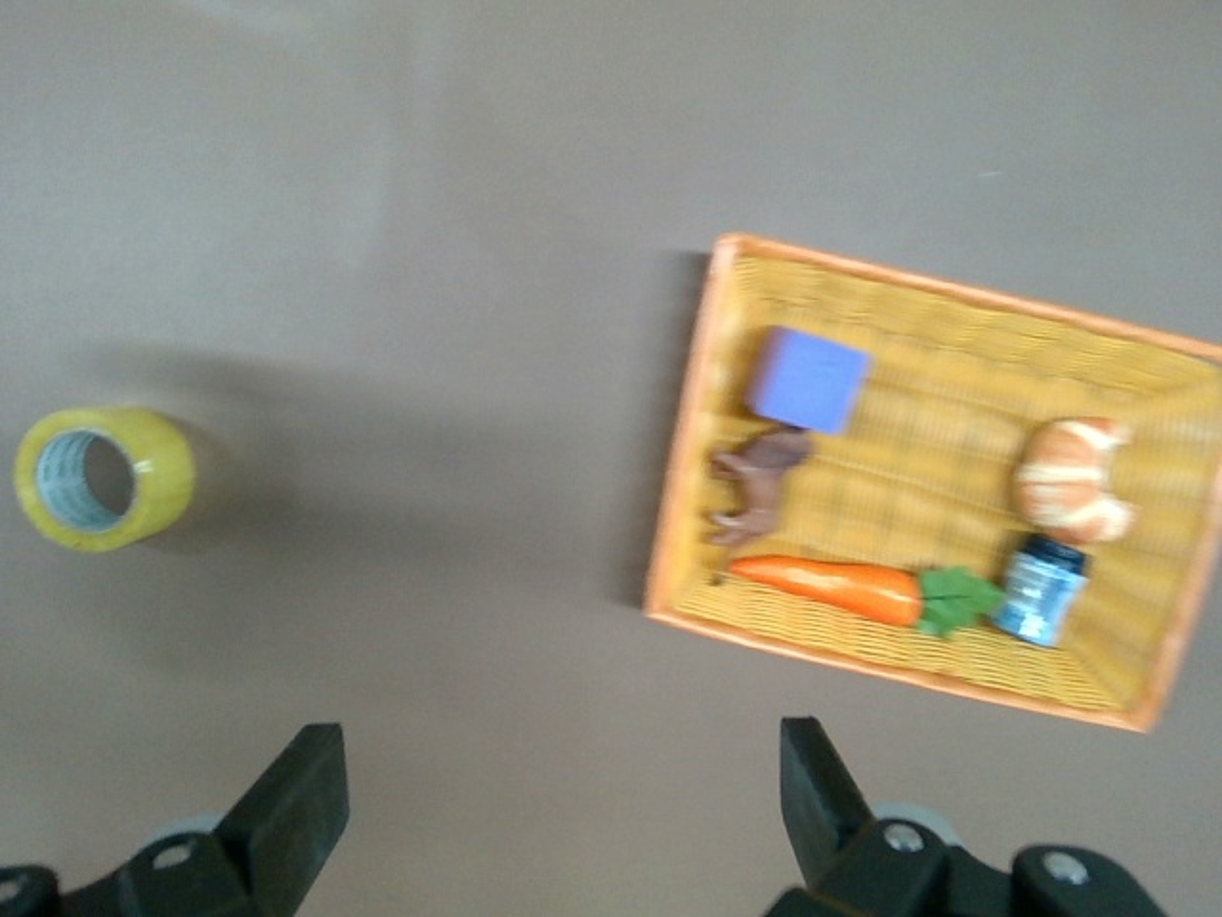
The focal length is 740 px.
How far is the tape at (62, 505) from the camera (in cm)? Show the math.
True span ≈ 10.3 cm
Edge pixels: (105, 407), (105, 551)
Span in the image = 551 − 407 = 144 px
Distance from the camera = focal length × true span / span in the image = 740 × 10.3 / 144 = 52.9 cm
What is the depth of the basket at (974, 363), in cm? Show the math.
True span ≈ 28.5 cm
Edge pixels: (901, 681), (990, 292)
Span in the image = √((990 − 901)² + (681 − 292)²) = 399 px
Distance from the camera = focal length × true span / span in the image = 740 × 28.5 / 399 = 52.9 cm
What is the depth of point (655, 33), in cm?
55.1
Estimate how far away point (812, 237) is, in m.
0.57
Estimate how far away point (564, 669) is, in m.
0.61
